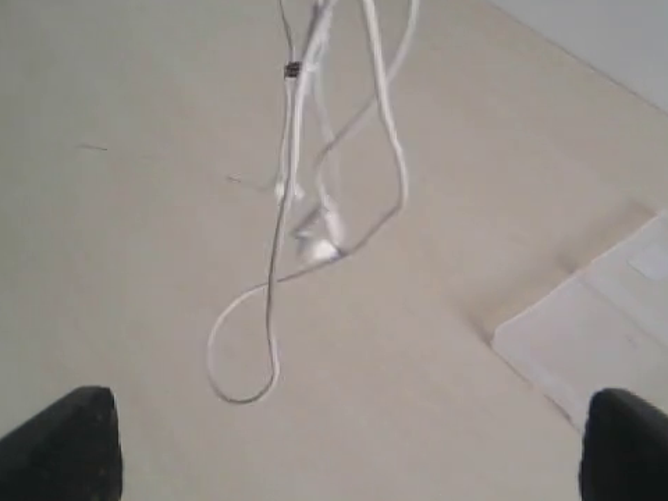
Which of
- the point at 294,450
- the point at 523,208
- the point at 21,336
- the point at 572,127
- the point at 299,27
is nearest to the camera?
the point at 294,450

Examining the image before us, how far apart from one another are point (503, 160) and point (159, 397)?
331 millimetres

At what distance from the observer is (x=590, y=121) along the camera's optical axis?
60.3 cm

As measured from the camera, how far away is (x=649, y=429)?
9.7 centimetres

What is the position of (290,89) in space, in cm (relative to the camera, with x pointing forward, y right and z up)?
(61.5, -3.9, 14.4)

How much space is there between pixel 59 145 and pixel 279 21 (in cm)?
25.5

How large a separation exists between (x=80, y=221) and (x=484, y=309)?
30.2 cm

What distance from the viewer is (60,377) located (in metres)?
0.43

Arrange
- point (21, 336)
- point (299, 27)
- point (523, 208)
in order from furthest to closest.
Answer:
point (299, 27) → point (523, 208) → point (21, 336)

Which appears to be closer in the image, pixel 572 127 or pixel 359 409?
pixel 359 409

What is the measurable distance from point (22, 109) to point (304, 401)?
37.2 cm

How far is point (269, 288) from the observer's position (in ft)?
1.56

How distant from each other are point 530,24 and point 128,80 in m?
0.40

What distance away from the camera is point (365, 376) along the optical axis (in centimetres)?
43.5

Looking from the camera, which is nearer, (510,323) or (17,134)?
(510,323)

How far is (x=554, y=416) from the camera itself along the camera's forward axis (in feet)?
1.37

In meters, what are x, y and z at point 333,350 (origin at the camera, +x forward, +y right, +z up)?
(0.447, 0.000, -0.065)

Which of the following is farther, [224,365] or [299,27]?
[299,27]

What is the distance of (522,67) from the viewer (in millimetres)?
654

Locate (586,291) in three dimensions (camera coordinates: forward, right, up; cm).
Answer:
(47.8, 17.7, -2.9)

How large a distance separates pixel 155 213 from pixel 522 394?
29.5 cm

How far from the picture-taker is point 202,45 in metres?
0.66

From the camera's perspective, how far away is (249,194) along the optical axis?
538 mm
